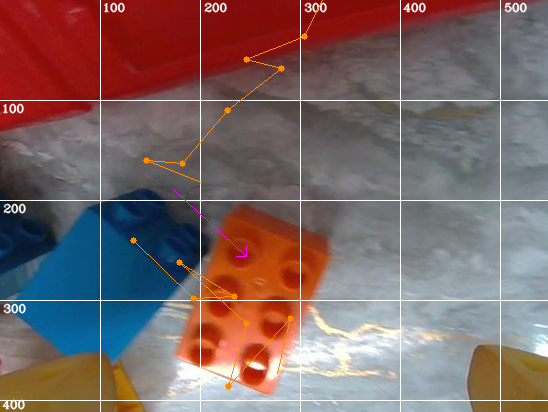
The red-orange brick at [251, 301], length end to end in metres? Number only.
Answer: 0.05
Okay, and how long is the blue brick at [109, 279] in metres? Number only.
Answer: 0.05
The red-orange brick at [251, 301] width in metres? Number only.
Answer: 0.03
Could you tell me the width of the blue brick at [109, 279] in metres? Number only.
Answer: 0.03
